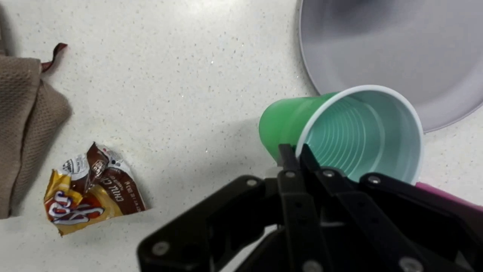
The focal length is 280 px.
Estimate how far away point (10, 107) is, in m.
0.325
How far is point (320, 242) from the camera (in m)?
0.077
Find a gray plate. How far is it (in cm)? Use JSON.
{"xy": [403, 44], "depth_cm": 33.0}
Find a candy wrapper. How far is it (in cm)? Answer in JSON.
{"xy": [93, 195], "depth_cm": 34.5}
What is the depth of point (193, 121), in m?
0.351
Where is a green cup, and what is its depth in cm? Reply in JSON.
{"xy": [356, 124], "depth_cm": 21.8}
